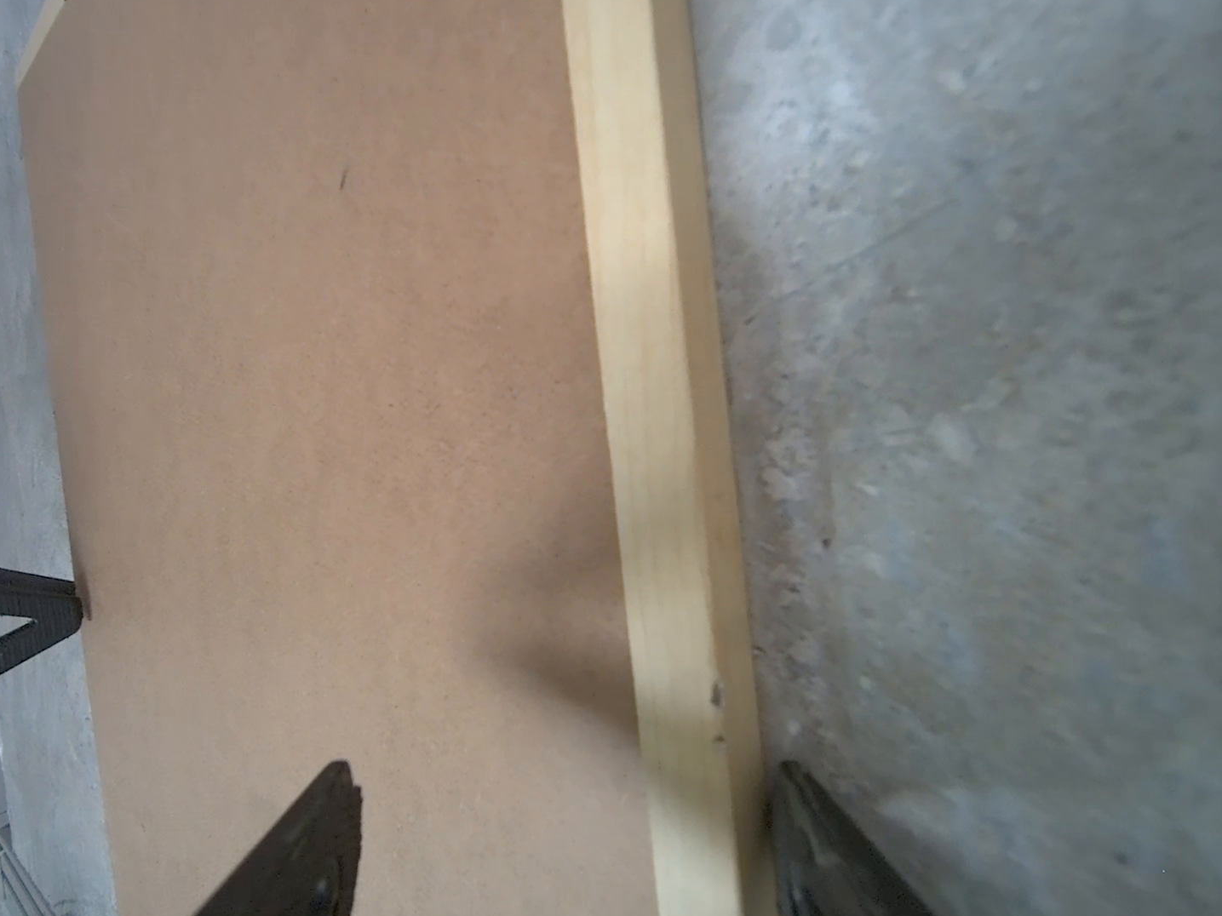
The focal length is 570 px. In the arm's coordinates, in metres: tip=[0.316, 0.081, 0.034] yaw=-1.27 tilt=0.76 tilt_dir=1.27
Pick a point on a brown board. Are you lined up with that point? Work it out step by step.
Brown board: at (298, 99)
Going straight down, the gripper lands at: (615, 753)
Gap right in the image ≈ -0.088 m
Gap up in the image ≈ 0.135 m
Image right, in the arm's axes = (cos(yaw), sin(yaw)) = (cos(-1.27), sin(-1.27)) = (0.296, -0.955)
Image up, in the arm's axes = (-sin(yaw), cos(yaw)) = (0.955, 0.296)
Move = gap right * image right + gap up * image up = -0.088 * (0.296, -0.955) + 0.135 * (0.955, 0.296) = (0.103, 0.124) m
Goal = tip + move = (0.316, 0.081) + (0.103, 0.124) = (0.419, 0.205) m
Length of the move = sqrt(0.103^2 + 0.124^2) = 0.161 m
Lined up (within 0.02 m)? 0.161 >= 0.02, so no
